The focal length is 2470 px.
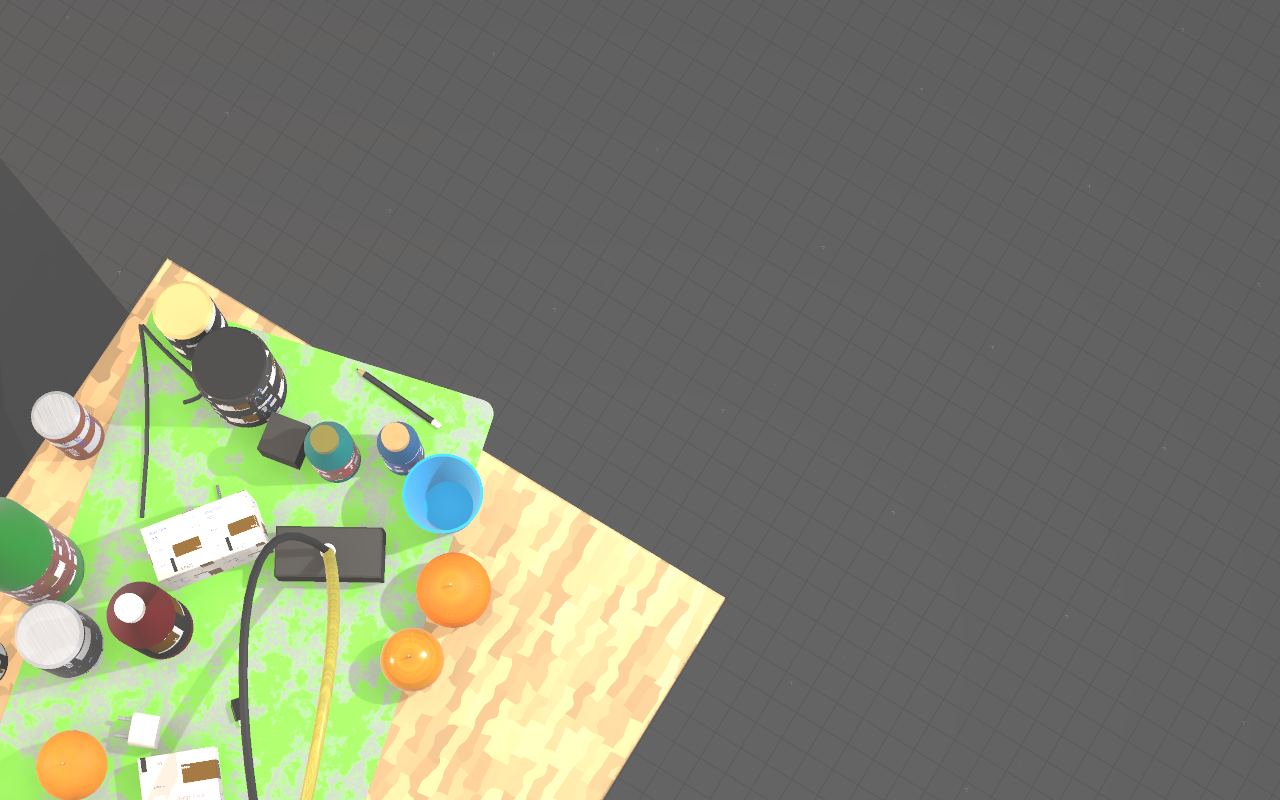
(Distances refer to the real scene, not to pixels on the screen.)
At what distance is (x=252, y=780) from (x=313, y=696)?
360 millimetres

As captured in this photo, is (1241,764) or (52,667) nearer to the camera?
(52,667)

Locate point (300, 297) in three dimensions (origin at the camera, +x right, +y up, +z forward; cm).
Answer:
(-52.2, 15.8, 379.5)

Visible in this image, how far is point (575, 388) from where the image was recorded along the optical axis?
3767 millimetres

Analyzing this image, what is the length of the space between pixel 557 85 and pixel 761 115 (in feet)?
1.060

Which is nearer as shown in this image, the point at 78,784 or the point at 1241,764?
the point at 78,784

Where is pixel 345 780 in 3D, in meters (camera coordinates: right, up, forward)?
(-0.324, -0.418, 2.711)

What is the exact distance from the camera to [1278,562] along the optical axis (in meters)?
3.717

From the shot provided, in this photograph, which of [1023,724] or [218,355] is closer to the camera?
[218,355]

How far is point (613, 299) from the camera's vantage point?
379.6cm

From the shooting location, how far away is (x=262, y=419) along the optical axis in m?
2.765

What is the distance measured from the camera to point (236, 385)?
8.702 ft

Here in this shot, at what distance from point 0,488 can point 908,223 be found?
4.683ft

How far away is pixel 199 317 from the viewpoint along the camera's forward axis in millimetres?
2692

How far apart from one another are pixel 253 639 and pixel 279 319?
1123 mm

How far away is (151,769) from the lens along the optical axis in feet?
8.808

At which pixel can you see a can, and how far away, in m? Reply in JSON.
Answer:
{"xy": [186, 315], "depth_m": 2.692}

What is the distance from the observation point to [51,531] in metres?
2.622

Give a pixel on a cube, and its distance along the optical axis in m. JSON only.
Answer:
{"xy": [284, 440], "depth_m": 2.742}
